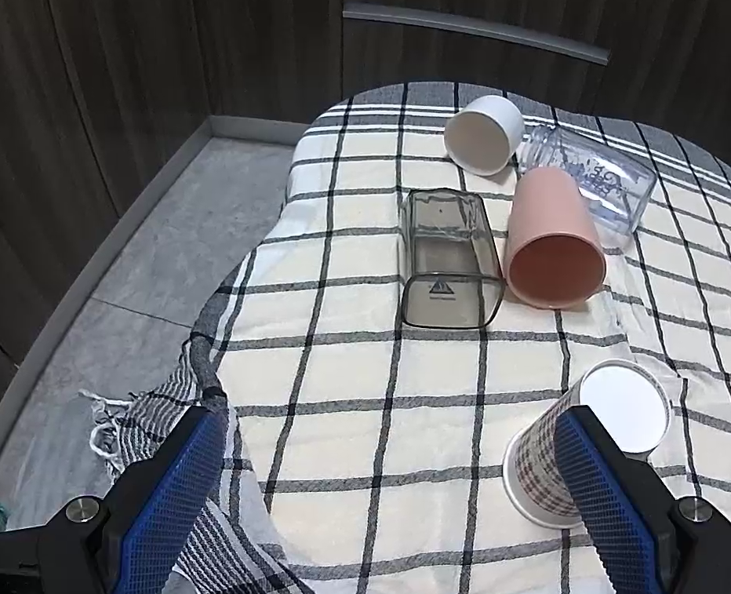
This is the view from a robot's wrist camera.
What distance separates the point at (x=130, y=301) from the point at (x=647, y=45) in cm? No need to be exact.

approx. 124 cm

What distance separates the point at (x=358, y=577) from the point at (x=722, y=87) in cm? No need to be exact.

approx. 115 cm

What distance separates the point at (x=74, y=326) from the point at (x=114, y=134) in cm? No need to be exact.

approx. 42 cm

